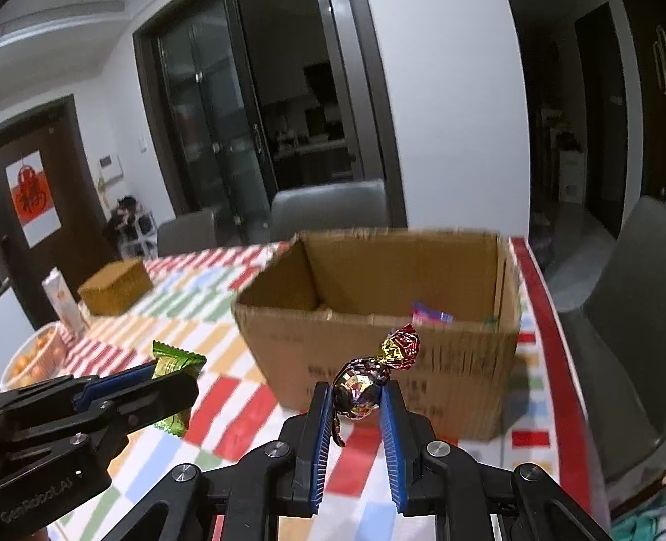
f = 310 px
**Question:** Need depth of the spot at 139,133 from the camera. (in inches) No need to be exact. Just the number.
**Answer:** 69

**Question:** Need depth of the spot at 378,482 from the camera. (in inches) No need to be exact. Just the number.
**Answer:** 9

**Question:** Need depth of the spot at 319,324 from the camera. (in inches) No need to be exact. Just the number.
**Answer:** 9

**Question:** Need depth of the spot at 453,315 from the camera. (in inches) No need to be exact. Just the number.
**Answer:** 13

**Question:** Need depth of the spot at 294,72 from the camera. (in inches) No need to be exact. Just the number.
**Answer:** 125

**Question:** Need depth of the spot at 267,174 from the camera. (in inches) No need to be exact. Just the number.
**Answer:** 67

